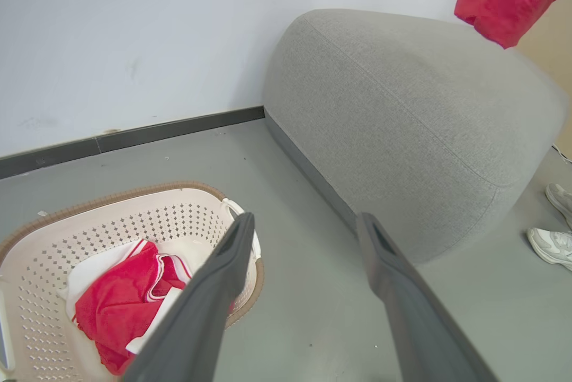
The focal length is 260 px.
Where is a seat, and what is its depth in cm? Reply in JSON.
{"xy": [407, 116], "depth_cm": 41.3}
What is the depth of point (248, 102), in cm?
72.1
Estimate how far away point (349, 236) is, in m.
0.645
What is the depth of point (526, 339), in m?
0.644
